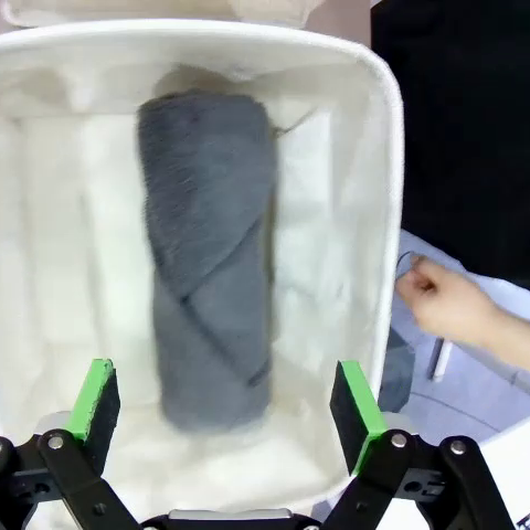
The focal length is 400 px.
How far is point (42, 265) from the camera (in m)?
0.26
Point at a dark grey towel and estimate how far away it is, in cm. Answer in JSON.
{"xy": [207, 144], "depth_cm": 19.6}
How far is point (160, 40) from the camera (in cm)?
14.8
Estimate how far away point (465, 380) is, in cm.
176.6
